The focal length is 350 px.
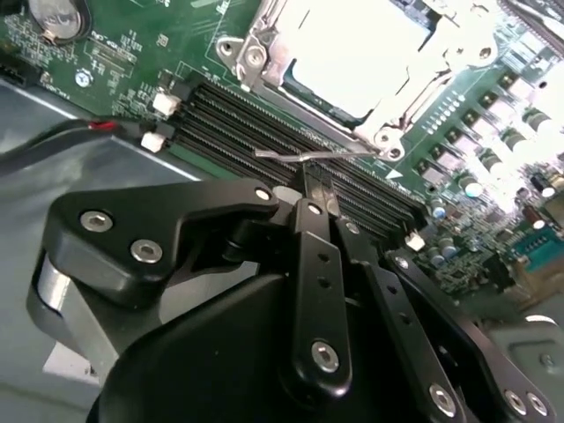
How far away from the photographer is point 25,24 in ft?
0.491

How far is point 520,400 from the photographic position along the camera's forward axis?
0.269 ft

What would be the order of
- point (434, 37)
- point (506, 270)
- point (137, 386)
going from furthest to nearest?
1. point (506, 270)
2. point (434, 37)
3. point (137, 386)

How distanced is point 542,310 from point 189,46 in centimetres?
22.7

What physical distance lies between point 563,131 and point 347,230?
0.124 metres

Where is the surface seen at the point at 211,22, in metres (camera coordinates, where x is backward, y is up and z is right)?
(-0.145, 0.078, -0.029)

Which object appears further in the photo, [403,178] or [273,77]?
[403,178]

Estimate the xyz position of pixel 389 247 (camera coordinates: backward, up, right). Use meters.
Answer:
(-0.202, -0.022, 0.063)

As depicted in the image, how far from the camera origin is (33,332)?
3.91 inches

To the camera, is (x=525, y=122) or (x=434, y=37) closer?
(x=434, y=37)

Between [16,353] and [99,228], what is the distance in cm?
5.4

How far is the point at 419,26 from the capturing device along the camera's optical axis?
13.5 cm

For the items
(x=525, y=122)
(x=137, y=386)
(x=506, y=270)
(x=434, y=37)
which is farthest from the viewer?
(x=506, y=270)

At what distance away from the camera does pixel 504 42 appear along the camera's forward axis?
0.466 feet

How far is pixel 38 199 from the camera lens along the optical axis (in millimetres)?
127

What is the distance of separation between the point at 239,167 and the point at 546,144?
5.98 inches

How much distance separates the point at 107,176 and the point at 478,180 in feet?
0.596

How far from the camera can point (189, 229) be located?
0.092 m

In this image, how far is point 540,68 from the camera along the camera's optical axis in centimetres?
14.7

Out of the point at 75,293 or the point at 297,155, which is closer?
the point at 75,293

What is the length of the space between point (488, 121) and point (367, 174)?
0.196 ft

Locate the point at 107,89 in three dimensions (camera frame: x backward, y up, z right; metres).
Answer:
(-0.165, 0.057, -0.082)

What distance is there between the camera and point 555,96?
0.154 meters
